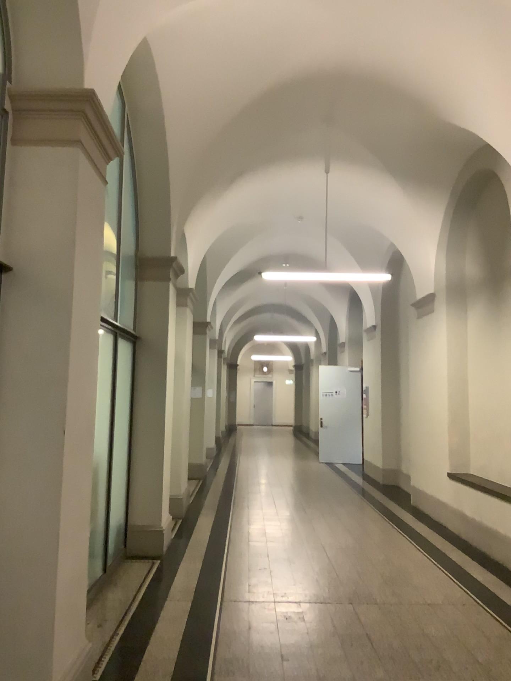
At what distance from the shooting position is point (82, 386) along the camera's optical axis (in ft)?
9.01

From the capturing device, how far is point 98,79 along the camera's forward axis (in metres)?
2.90

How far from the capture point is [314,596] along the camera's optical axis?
14.6 ft

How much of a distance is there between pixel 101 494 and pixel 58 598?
6.95 feet

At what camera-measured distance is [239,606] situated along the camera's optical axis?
4.20 metres

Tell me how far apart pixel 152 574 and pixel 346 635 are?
1798 mm

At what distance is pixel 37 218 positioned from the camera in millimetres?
2729

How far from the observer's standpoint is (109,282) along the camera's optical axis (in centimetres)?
469

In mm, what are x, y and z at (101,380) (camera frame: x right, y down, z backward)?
(-1285, 397, -4773)

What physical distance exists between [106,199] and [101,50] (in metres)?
0.78

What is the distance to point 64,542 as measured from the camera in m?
2.60

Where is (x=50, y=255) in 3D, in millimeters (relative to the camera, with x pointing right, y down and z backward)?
(-970, -370, -2709)

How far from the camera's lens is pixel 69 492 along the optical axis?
2.64m

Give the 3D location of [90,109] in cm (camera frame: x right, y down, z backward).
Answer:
(-82, -113, -286)

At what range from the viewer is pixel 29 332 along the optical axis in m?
2.68

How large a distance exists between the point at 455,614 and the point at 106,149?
396 cm

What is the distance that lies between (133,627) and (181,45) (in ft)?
14.4
